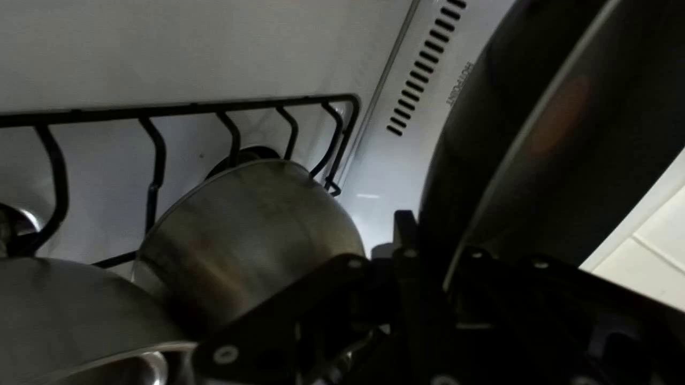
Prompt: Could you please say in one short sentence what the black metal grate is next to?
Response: The black grate is next to a silver metal pot.

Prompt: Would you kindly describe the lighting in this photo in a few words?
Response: Dim, with dark shadows

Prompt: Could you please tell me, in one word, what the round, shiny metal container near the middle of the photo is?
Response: Pot

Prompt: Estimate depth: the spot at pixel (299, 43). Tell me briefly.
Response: 32.2 cm or so.

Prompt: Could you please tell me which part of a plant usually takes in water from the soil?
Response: The roots

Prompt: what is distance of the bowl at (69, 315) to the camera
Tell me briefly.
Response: About 17.8 cm.

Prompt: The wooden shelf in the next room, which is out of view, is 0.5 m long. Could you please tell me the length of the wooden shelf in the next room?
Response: 0.5 m

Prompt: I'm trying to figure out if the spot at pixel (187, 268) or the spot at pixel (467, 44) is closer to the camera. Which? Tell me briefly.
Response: The spot at pixel (187, 268), I think.

